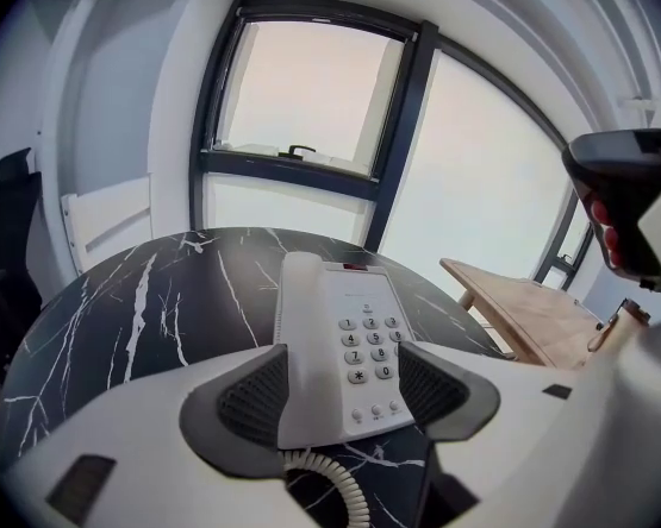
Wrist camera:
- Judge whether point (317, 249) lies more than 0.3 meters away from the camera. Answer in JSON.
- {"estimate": true}
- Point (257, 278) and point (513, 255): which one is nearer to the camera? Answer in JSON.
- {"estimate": "point (257, 278)"}
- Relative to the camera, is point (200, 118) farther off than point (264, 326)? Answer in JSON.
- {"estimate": true}
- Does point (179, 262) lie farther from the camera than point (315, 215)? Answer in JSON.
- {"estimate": false}
